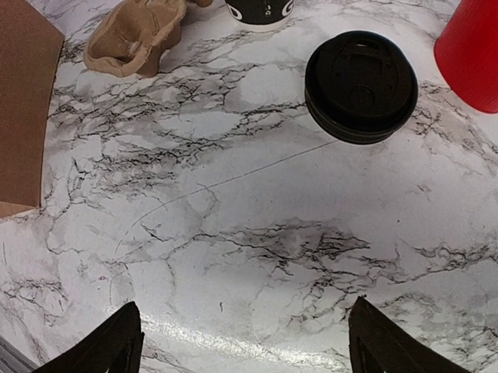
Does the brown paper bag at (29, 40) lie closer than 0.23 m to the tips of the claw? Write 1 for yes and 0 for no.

0

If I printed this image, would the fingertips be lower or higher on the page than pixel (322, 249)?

lower

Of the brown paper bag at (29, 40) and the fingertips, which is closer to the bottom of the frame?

the fingertips

